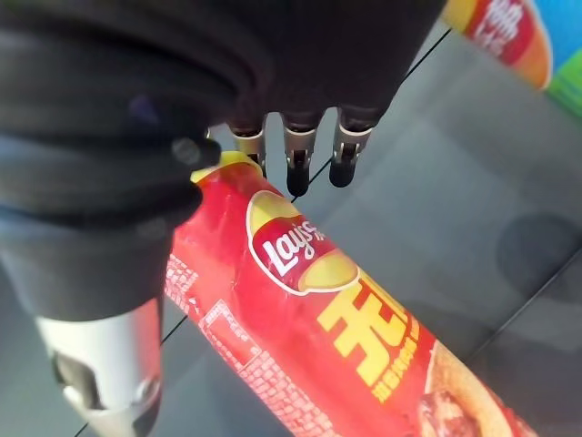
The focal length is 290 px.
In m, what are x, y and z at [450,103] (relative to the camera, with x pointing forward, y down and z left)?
(0.264, -0.121, -0.161)

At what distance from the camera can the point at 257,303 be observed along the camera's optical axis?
0.087 meters

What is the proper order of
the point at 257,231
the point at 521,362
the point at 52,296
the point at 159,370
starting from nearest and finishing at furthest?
1. the point at 52,296
2. the point at 159,370
3. the point at 257,231
4. the point at 521,362

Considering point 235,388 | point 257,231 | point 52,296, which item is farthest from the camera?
point 235,388

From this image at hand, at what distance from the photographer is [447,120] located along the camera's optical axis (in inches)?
10.35

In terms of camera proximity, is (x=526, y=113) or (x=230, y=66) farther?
(x=526, y=113)

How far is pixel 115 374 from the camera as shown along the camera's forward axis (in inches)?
2.36

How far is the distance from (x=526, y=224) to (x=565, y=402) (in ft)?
0.467

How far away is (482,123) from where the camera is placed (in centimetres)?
25.8

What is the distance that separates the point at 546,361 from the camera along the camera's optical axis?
20.0 centimetres

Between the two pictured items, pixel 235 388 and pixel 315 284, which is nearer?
pixel 315 284

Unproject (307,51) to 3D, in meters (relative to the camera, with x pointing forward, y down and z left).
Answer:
(0.061, -0.039, -0.007)

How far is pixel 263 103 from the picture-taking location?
7.6cm

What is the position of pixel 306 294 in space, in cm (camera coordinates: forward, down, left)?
(8.7, 1.8, -0.9)

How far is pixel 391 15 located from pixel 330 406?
9.5 cm

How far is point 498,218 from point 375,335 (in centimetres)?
24.0

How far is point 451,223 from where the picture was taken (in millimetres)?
256

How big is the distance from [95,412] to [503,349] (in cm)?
29.4

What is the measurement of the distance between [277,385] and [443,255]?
0.228 m

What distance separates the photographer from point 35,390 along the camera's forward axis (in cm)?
31.9

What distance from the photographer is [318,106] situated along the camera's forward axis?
85mm

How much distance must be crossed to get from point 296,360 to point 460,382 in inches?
1.78

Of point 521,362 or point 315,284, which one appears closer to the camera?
point 315,284
